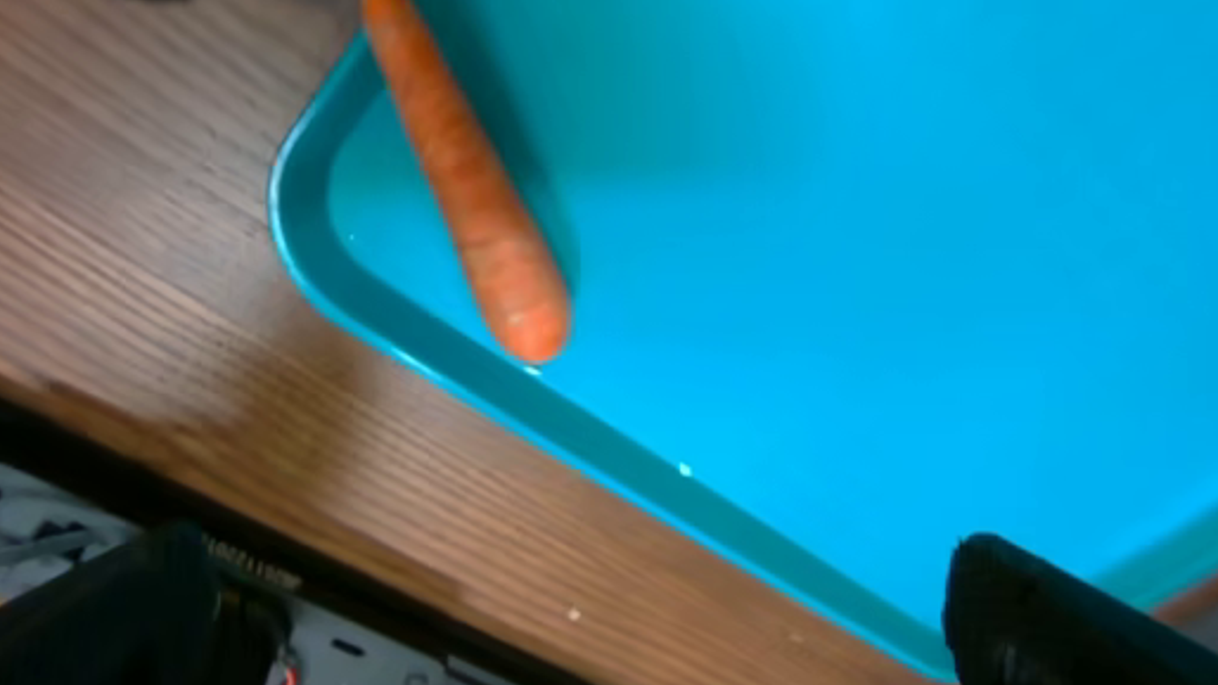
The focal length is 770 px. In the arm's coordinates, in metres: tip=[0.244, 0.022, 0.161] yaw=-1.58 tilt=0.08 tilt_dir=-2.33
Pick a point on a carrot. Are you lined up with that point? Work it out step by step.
Carrot: pixel (520, 292)
Where the gripper would land: (548, 138)
Offset right in the image: about -0.010 m
Offset up in the image: about -0.039 m
Image right, in the arm's axes = (cos(yaw), sin(yaw)) = (cos(-1.58), sin(-1.58)) = (-0.009, -1.000)
Image up, in the arm's axes = (-sin(yaw), cos(yaw)) = (1.000, -0.009)
Move = offset right * image right + offset up * image up = -0.010 * (-0.009, -1.000) + (-0.039) * (1.000, -0.009) = (-0.039, 0.010) m
Target = tip + move = (0.244, 0.022) + (-0.039, 0.010) = (0.205, 0.032) m
Distance to move = sqrt((-0.039)^2 + 0.010^2) = 0.040 m
Lined up (within 0.02 m)? 0.040 >= 0.02, so no
